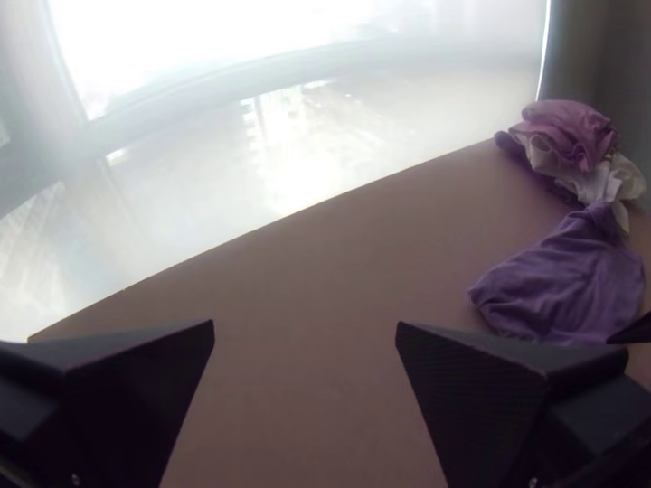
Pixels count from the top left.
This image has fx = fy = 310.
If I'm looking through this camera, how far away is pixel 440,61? Around 0.587 meters.
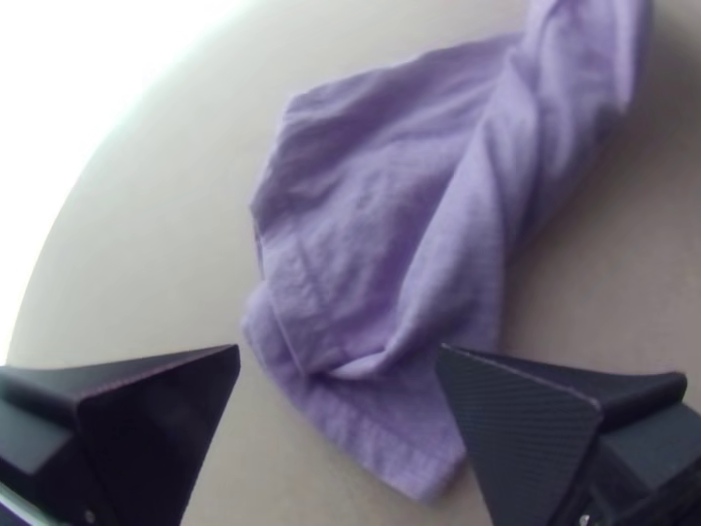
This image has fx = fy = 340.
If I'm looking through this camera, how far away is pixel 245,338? Around 0.176 meters.
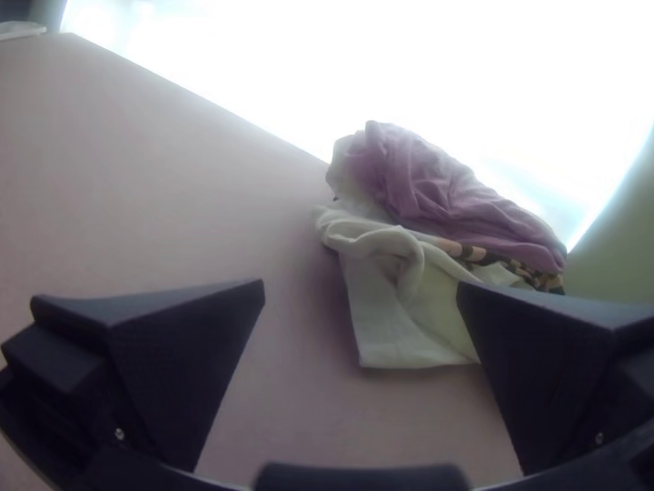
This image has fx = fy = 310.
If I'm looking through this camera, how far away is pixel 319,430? Around 0.178 meters.
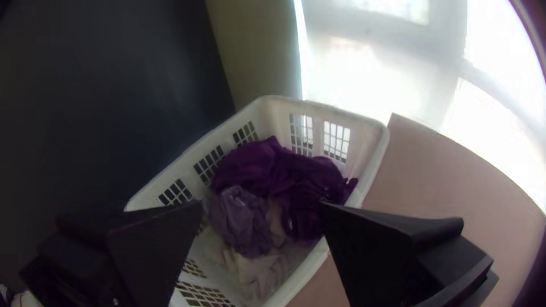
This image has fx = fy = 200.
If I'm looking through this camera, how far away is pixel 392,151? Around 0.350 meters.
